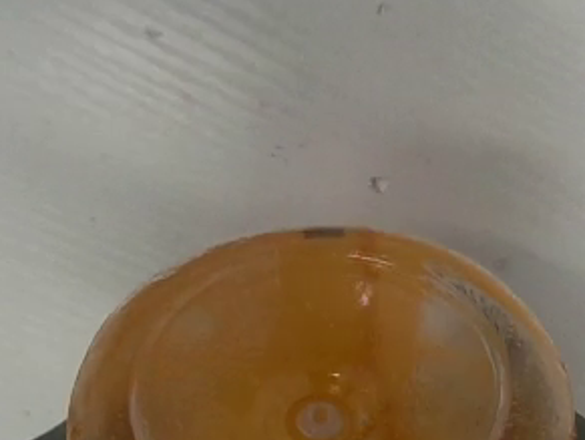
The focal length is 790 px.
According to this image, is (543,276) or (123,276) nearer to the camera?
(543,276)

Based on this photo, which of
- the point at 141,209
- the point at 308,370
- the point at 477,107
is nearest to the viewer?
the point at 308,370

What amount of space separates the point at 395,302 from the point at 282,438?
0.096ft

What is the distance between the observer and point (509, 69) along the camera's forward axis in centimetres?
16.1

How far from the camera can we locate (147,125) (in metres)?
0.182

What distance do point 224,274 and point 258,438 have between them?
0.029 metres

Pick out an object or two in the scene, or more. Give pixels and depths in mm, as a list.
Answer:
- orange bottle (320, 424): 106 mm

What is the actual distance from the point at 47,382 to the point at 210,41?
101 millimetres

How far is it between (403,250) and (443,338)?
2.0cm

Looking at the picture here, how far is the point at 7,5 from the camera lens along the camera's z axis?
18.0 cm

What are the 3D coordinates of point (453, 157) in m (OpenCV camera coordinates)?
(0.034, -0.013, 0.169)

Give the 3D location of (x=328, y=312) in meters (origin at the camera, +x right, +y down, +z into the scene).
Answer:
(0.006, 0.014, 0.119)

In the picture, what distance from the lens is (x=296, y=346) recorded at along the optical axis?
11.5 centimetres

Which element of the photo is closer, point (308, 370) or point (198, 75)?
point (308, 370)

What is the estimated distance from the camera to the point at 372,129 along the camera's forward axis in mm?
171

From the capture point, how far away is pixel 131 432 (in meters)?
0.099

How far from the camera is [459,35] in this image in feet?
0.529

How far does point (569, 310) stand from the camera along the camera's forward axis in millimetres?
173
